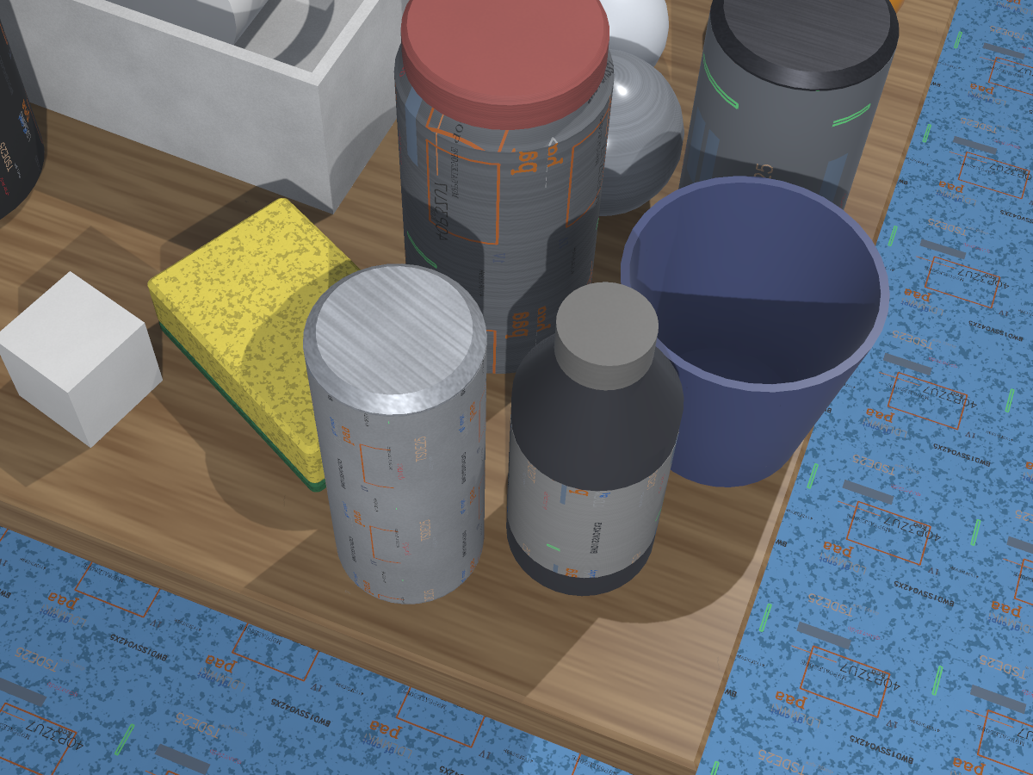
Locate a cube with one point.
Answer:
(80, 358)

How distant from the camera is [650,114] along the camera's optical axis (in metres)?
0.580

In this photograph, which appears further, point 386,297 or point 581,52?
point 581,52

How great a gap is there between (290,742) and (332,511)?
0.952 m

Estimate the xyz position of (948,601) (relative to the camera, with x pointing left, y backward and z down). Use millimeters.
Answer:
(-428, -1489, 212)

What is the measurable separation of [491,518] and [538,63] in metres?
0.172

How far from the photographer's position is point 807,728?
1414 millimetres

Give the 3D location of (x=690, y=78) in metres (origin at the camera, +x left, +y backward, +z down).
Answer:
(-0.078, -0.672, -0.138)

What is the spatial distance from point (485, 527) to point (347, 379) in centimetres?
14.2

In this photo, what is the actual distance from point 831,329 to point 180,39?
269 millimetres

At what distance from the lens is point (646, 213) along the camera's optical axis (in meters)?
0.517

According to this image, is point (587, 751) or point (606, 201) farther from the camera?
point (606, 201)

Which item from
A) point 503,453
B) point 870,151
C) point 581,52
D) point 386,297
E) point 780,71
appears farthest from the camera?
point 870,151

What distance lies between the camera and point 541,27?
18.61 inches

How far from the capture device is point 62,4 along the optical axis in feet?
1.929

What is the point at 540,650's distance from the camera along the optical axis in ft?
1.712

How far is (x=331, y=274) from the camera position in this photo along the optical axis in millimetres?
569

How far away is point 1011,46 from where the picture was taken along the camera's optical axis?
1.911 m

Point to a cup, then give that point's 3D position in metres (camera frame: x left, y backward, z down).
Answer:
(755, 316), at (-0.091, -0.571, -0.027)
